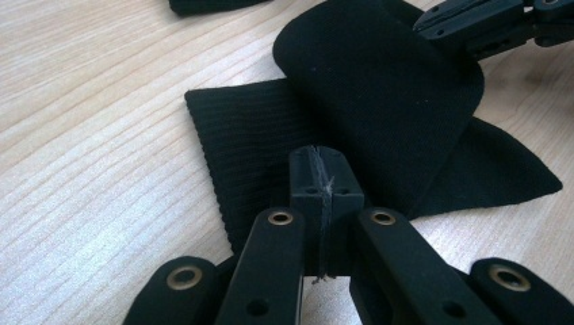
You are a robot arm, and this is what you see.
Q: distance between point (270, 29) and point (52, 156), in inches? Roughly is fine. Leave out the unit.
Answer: 4
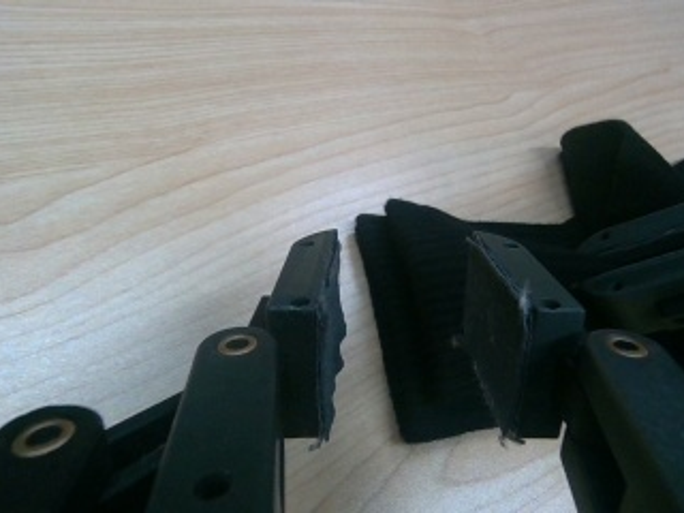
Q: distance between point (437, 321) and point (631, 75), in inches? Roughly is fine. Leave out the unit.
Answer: 10
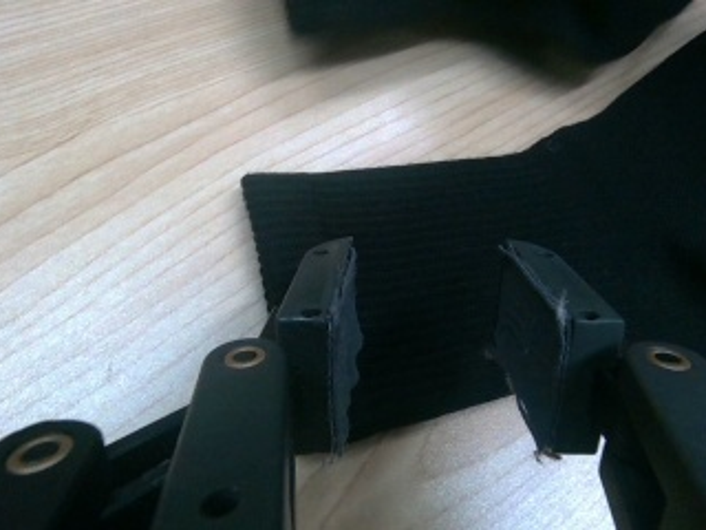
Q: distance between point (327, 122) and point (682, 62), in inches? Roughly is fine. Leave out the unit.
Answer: 6
